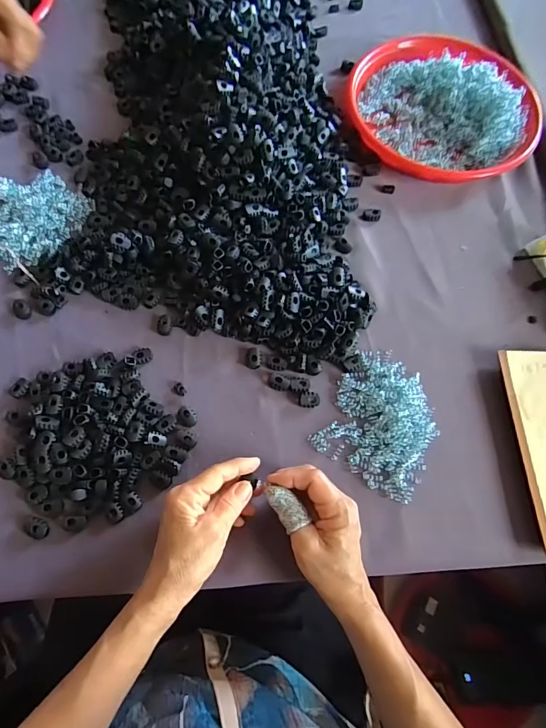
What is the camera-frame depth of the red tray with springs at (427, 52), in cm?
53.4
